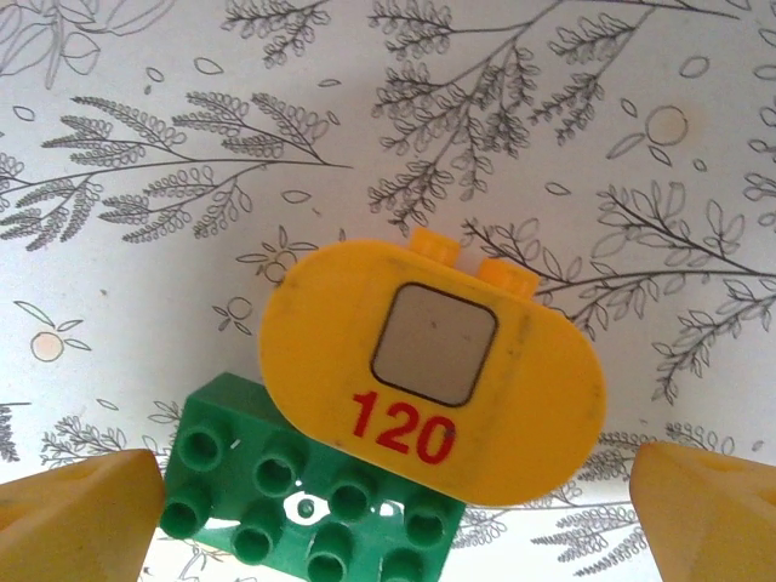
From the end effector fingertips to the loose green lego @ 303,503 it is 24 millimeters.
